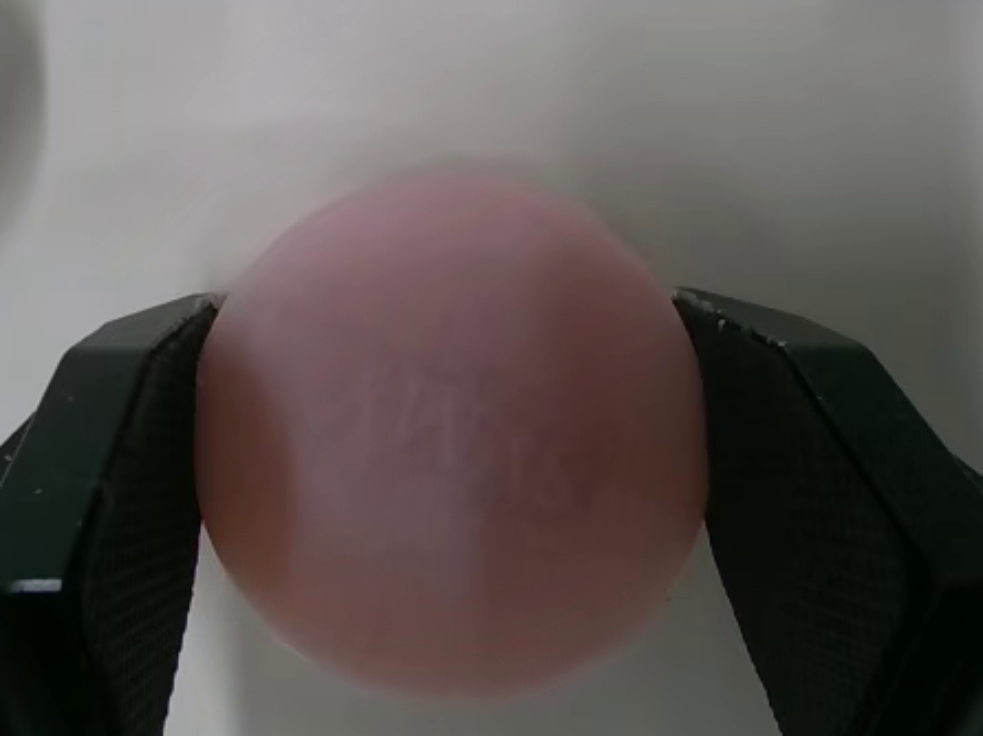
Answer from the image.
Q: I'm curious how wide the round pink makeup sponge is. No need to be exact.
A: 47 mm
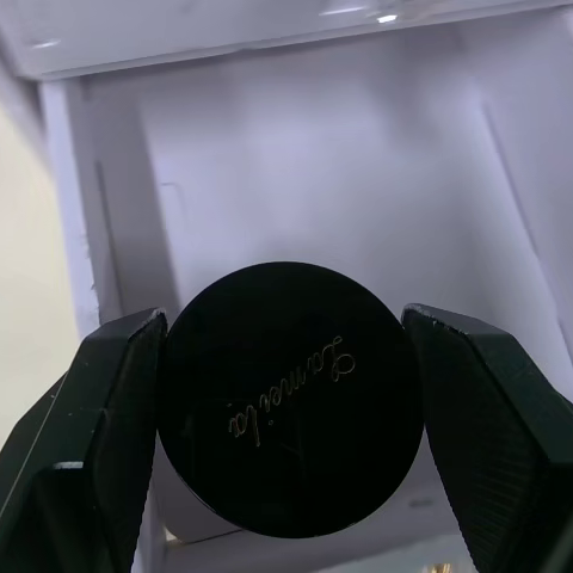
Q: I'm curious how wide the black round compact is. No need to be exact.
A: 47 mm
